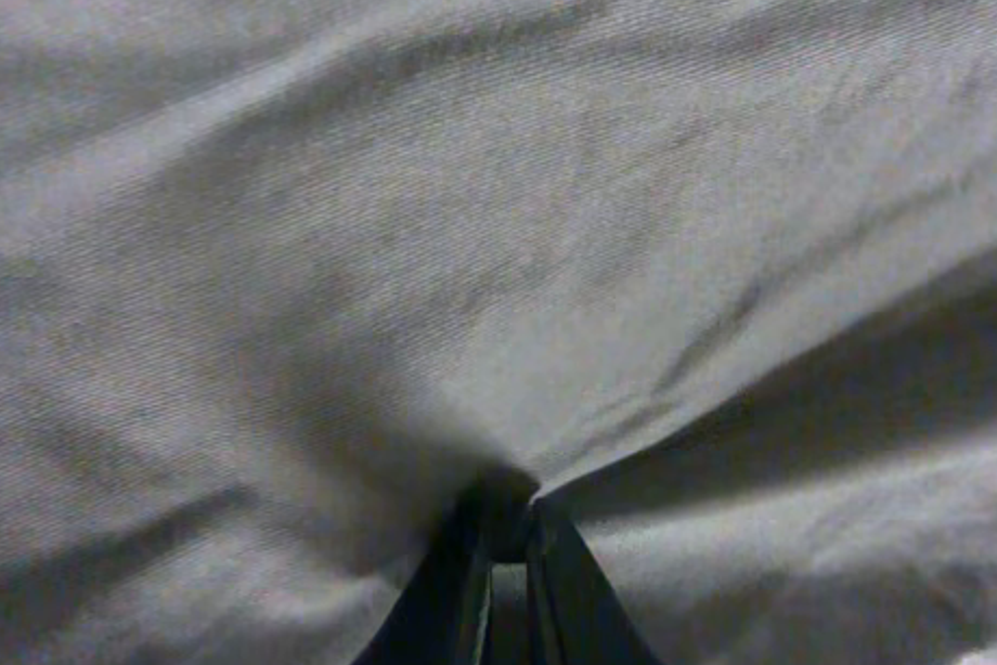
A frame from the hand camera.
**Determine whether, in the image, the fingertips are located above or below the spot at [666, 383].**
below

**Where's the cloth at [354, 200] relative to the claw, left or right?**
left

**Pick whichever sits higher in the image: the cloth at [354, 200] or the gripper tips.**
the cloth at [354, 200]

